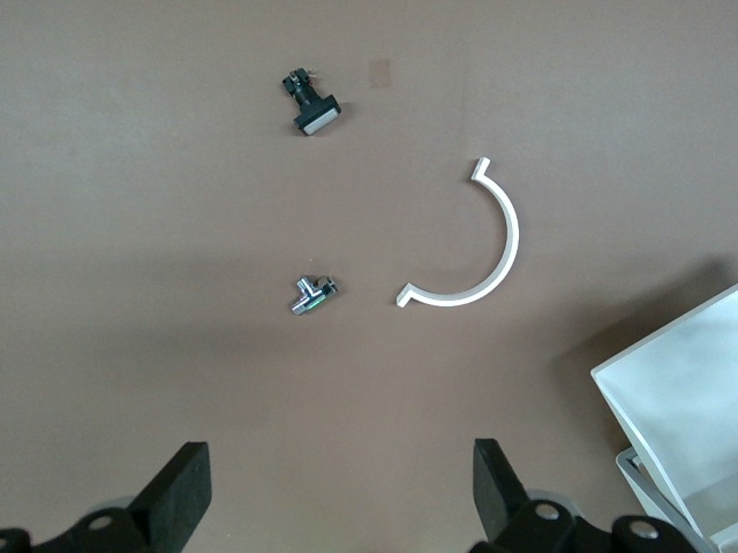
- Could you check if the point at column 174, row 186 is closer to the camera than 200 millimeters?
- No.
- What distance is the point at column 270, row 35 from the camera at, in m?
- Maybe 0.481 meters.
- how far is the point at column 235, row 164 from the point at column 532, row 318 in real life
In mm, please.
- I get 399 millimeters.
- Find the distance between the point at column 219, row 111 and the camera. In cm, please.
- The camera is 49.8 centimeters from the point at column 219, row 111.
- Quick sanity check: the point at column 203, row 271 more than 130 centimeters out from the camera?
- No.
